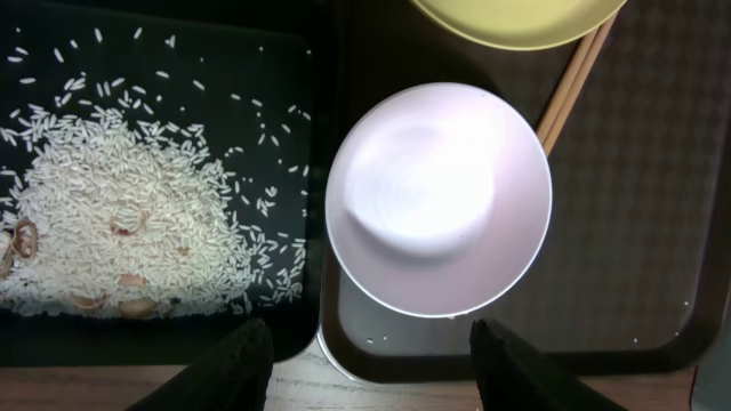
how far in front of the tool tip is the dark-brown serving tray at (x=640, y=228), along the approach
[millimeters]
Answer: 159 millimeters
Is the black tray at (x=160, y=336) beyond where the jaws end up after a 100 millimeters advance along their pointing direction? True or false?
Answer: false
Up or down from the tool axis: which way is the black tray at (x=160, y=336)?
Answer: down
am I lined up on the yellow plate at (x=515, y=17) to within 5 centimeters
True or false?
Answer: false
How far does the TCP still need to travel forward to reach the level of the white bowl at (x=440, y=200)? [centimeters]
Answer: 13.9 centimeters
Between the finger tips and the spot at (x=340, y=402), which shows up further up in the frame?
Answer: the finger tips
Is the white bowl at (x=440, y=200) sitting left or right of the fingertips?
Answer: right
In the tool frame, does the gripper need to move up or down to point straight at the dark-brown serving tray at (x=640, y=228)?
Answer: down
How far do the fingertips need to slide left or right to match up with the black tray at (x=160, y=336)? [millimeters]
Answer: left by 115 millimeters
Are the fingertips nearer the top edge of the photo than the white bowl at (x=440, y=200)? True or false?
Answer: false
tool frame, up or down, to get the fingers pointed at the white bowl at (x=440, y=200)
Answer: down
